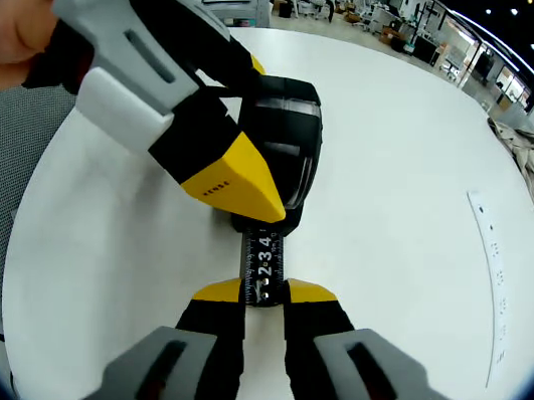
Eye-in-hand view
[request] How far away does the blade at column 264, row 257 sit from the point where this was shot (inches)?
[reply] 4.6 in
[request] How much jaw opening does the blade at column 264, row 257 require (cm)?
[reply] 2.4 cm
